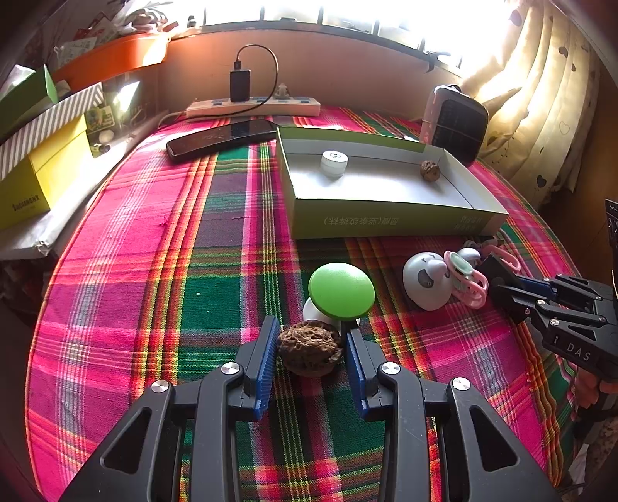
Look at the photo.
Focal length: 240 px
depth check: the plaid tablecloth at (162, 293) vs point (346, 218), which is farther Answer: Point (346, 218), I'd say.
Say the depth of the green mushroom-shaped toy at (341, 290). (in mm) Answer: 114 millimetres, roughly.
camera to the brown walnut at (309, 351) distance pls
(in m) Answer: The brown walnut at (309, 351) sits about 0.096 metres away.
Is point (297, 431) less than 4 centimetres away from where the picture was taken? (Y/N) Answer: N.
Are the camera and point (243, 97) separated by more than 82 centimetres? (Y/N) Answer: N.
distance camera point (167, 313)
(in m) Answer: Depth: 0.124 metres.
